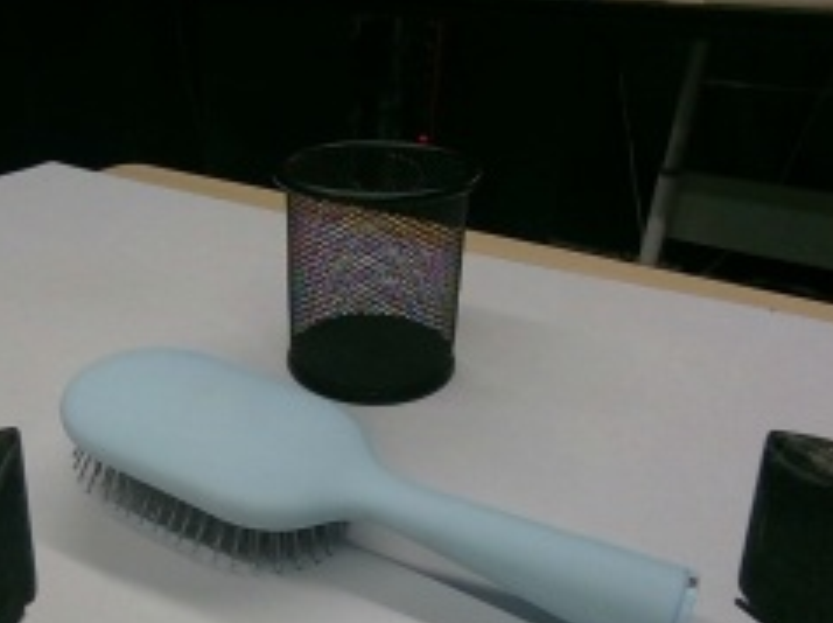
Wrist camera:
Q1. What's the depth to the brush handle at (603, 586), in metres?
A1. 0.217 metres.

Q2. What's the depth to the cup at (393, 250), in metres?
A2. 0.311 metres.

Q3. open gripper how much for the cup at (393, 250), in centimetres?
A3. 7.5 centimetres.

